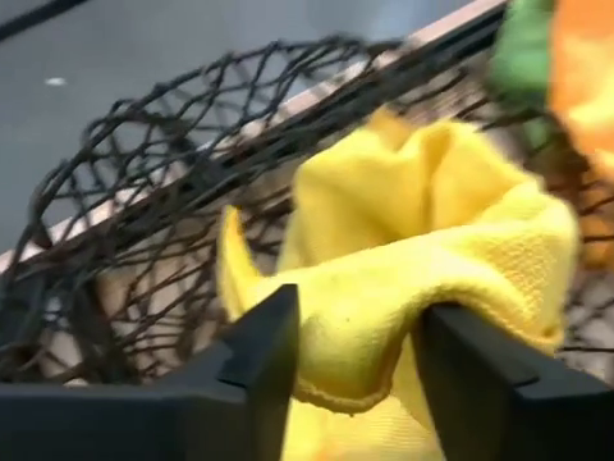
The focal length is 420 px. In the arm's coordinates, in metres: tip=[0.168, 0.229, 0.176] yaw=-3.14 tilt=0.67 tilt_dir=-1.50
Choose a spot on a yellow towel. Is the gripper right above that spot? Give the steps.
Yellow towel: at (421, 274)
Where the gripper would land: (359, 306)
Gap right in the image ≈ 0.013 m
Gap up in the image ≈ 0.004 m
Image right, in the arm's axes = (cos(yaw), sin(yaw)) = (cos(-3.14), sin(-3.14)) = (-1.000, -0.002)
Image up, in the arm's axes = (-sin(yaw), cos(yaw)) = (0.002, -1.000)
Move = gap right × image right + gap up × image up = 0.013 × (-1.000, -0.002) + 0.004 × (0.002, -1.000) = (-0.013, -0.004) m
New position = tip + move = (0.168, 0.229) + (-0.013, -0.004) = (0.155, 0.225) m
Length of the move = √((-0.013)² + (-0.004)²) = 0.014 m
Lined up (within 0.02 m)? 0.014 < 0.02, so yes
